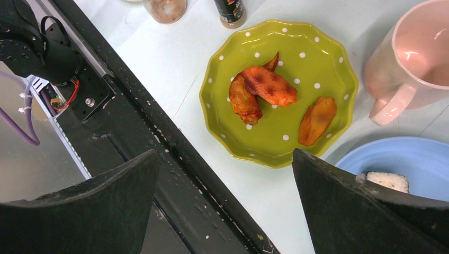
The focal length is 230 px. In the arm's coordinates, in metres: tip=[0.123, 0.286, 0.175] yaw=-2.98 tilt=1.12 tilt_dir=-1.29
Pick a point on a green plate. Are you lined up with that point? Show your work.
Green plate: at (314, 66)
Spot straight below the gripper: (256, 166)
Gap right in the image ≈ 0.082 m
Gap up in the image ≈ 0.128 m
Image right, in the arm's axes = (cos(yaw), sin(yaw)) = (cos(-2.98), sin(-2.98)) = (-0.987, -0.161)
Image up, in the arm's axes = (-sin(yaw), cos(yaw)) = (0.161, -0.987)
Move = gap right × image right + gap up × image up = 0.082 × (-0.987, -0.161) + 0.128 × (0.161, -0.987) = (-0.060, -0.140) m
Target = tip + move = (0.123, 0.286) + (-0.060, -0.140) = (0.063, 0.146) m
Length of the move = √((-0.060)² + (-0.140)²) = 0.152 m
Lined up (within 0.02 m)? 0.152 ≥ 0.02, so no
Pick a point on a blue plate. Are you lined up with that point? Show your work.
Blue plate: at (409, 156)
Spot straight below the gripper: (256, 166)
Gap right in the image ≈ 0.174 m
Gap up in the image ≈ 0.009 m
Image right, in the arm's axes = (cos(yaw), sin(yaw)) = (cos(-2.98), sin(-2.98)) = (-0.987, -0.161)
Image up, in the arm's axes = (-sin(yaw), cos(yaw)) = (0.161, -0.987)
Move = gap right × image right + gap up × image up = 0.174 × (-0.987, -0.161) + 0.009 × (0.161, -0.987) = (-0.170, -0.037) m
Target = tip + move = (0.123, 0.286) + (-0.170, -0.037) = (-0.047, 0.249) m
Length of the move = √((-0.170)² + (-0.037)²) = 0.174 m
Lined up (within 0.02 m)? 0.174 ≥ 0.02, so no
